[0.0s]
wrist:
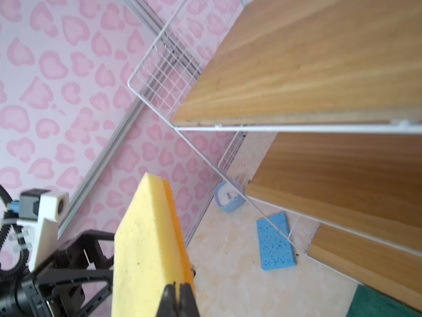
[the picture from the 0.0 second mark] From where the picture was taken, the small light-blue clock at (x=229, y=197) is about 70.7 cm away.
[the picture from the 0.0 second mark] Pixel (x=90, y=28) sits 60.2 cm from the camera.
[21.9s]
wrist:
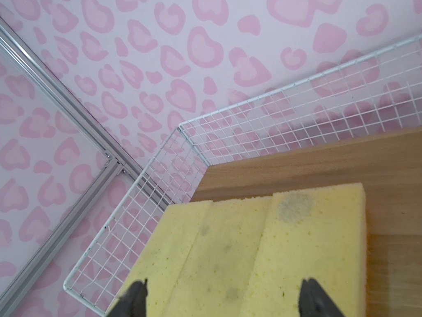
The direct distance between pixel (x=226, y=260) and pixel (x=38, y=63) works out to 65.7 cm.
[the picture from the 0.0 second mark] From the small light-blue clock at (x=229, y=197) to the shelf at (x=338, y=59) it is 58.8 cm.
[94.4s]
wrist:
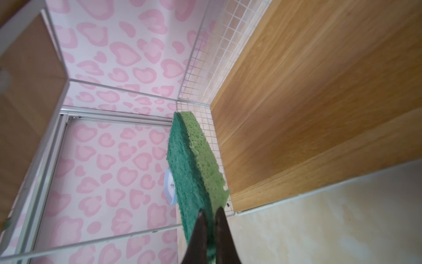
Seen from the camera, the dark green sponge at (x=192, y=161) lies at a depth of 11.3 cm.
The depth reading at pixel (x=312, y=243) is 13.3 cm.
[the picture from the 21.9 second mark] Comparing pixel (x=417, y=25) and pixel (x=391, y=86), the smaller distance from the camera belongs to pixel (x=417, y=25).
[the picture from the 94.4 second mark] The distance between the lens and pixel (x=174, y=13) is 34.1 cm.
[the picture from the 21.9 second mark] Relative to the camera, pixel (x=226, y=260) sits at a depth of 21.5 cm.
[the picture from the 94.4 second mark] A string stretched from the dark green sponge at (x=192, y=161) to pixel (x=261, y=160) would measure 9.9 cm.
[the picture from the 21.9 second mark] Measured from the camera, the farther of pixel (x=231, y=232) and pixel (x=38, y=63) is pixel (x=38, y=63).
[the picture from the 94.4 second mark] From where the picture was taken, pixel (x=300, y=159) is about 13.6 cm away.
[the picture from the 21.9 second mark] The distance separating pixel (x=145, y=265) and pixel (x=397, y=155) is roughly 23.6 cm.
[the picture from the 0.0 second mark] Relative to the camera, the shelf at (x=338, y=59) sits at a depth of 14.4 cm.
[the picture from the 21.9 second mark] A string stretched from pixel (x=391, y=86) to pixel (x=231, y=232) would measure 34.7 cm.
